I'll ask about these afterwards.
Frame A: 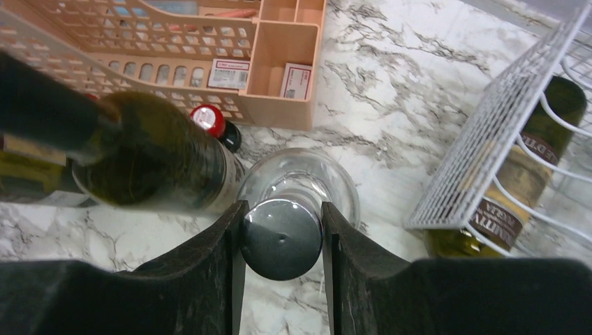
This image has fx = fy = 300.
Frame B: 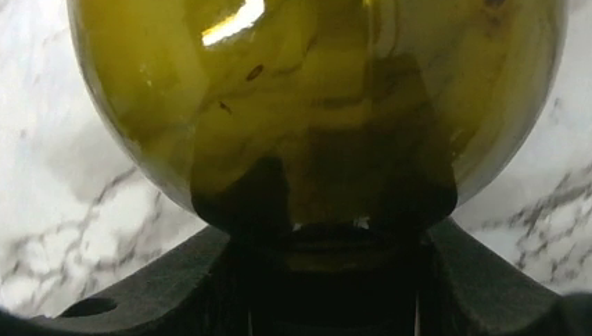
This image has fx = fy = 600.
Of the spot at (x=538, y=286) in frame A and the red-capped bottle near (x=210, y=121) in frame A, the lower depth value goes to the spot at (x=538, y=286) in frame A.
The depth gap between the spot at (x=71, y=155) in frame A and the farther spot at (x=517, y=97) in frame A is 0.110 metres.
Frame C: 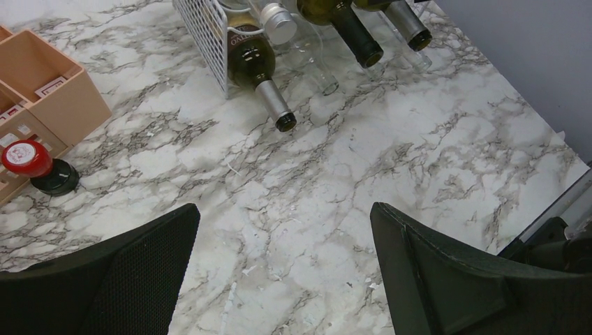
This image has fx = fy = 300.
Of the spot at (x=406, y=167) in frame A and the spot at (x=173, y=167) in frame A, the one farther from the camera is the spot at (x=406, y=167) in frame A.
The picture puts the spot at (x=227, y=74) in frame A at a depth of 0.371 metres.
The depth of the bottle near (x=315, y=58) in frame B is 0.073 metres.
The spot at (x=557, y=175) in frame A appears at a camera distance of 0.340 metres.
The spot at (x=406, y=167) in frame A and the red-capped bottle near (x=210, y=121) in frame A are 0.226 metres apart.
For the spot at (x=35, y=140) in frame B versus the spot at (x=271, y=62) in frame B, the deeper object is the spot at (x=35, y=140) in frame B.
